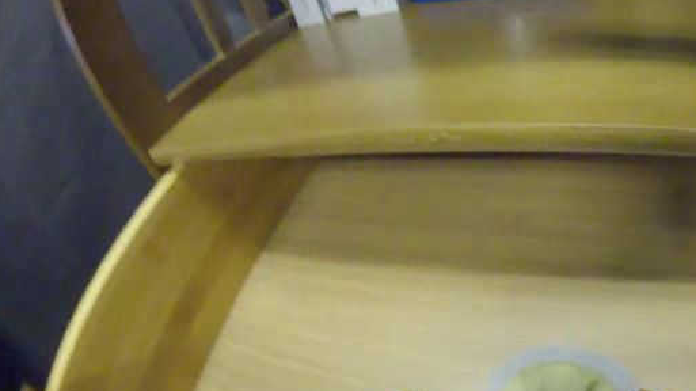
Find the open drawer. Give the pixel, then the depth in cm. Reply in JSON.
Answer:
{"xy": [597, 321], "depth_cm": 19.3}

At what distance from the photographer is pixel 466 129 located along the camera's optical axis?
14.4 cm

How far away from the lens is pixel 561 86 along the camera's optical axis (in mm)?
143

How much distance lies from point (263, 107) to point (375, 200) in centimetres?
14.7

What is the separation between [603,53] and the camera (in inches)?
6.08

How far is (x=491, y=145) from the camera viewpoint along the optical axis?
0.468 ft

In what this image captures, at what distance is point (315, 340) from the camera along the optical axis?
0.27m

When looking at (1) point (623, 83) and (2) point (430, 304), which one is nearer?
(1) point (623, 83)

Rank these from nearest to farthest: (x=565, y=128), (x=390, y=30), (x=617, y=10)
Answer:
(x=565, y=128) < (x=617, y=10) < (x=390, y=30)

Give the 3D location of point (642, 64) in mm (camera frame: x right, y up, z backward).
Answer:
(111, 65, -139)

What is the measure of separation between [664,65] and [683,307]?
0.15 metres

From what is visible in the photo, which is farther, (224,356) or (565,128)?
(224,356)

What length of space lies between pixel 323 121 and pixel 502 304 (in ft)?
0.49

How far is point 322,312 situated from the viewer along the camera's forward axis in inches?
11.07

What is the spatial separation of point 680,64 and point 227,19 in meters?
0.32

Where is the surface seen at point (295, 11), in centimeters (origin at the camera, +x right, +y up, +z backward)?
(-6.4, 18.5, -36.3)

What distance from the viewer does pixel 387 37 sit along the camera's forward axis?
0.25m

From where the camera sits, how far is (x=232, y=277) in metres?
0.33
